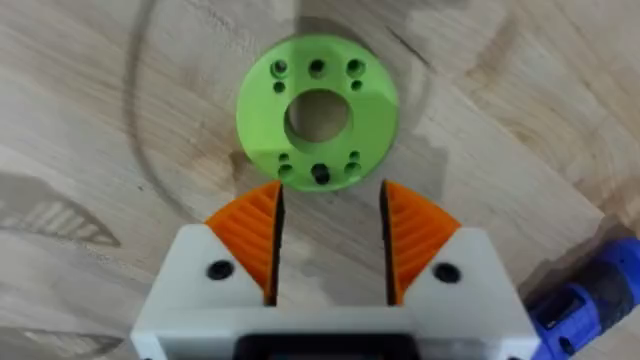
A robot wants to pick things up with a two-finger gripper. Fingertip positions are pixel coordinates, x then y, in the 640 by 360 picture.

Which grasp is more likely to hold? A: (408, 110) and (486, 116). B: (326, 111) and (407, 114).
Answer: B

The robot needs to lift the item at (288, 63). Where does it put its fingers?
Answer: [[222, 125], [311, 112]]

